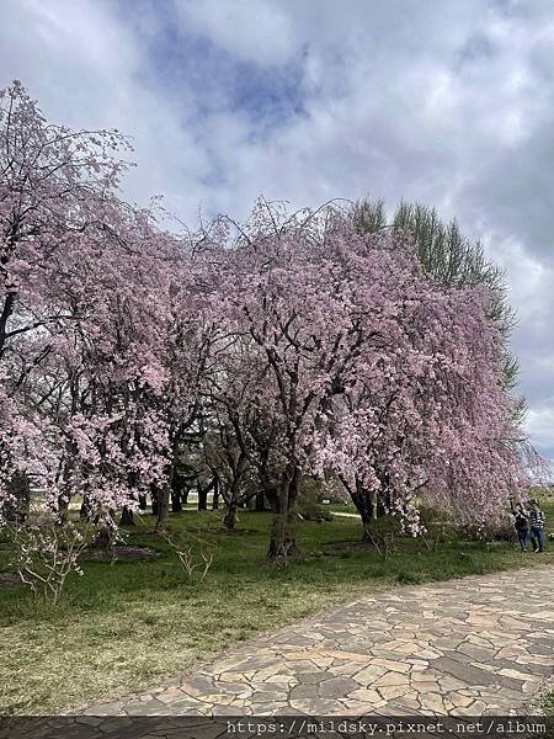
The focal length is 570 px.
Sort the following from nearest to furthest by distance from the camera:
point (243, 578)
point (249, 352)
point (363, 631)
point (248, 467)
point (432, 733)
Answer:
point (432, 733) → point (363, 631) → point (243, 578) → point (249, 352) → point (248, 467)

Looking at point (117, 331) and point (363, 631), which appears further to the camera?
point (117, 331)

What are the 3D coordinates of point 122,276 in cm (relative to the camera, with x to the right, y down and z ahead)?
(-298, -180, 1107)

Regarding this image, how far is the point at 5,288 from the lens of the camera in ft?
30.7

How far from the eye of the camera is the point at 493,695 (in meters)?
5.27

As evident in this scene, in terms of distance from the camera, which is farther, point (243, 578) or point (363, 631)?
point (243, 578)

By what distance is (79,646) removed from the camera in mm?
6977

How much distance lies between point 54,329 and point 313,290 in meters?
5.49

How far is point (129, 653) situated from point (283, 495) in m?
7.28

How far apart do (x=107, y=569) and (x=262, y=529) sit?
40.9ft

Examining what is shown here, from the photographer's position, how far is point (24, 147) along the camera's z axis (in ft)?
32.3

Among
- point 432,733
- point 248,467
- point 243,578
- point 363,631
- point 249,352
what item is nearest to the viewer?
point 432,733

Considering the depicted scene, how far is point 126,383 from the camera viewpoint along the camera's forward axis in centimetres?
1326

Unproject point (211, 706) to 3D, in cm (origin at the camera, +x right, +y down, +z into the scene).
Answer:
(-58, 295, 502)

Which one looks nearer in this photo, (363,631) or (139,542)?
(363,631)

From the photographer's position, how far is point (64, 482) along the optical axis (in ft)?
31.9

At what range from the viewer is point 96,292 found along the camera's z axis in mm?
10625

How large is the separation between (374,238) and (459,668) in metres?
10.6

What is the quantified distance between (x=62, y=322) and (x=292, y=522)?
23.3ft

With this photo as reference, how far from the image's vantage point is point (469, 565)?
1343 cm

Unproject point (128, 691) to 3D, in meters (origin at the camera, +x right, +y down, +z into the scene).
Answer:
(-1.42, 3.09, 5.50)

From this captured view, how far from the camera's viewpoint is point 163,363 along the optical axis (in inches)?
560

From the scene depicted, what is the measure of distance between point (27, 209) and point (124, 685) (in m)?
7.43
